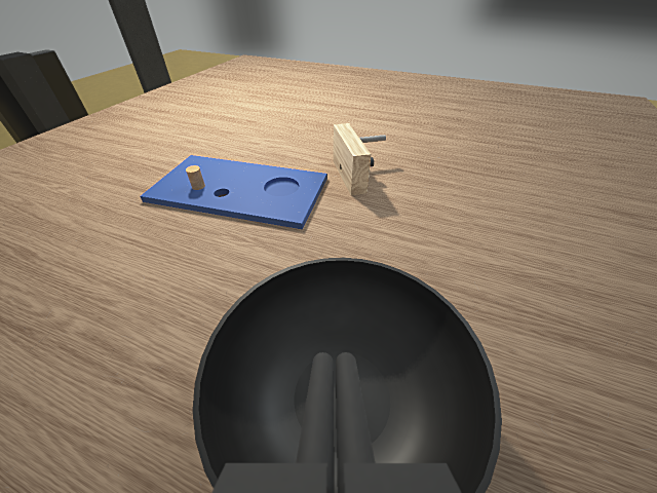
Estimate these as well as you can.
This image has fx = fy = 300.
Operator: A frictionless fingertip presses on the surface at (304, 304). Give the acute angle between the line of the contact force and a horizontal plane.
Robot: 36°
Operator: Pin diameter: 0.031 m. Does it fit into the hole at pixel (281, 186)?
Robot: yep
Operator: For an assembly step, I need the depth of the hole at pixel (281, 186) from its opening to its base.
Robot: 0.005 m
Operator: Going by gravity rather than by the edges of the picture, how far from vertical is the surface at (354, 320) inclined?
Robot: 53°
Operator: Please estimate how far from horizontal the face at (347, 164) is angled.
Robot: 89°
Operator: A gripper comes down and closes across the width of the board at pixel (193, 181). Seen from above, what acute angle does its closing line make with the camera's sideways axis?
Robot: 76°
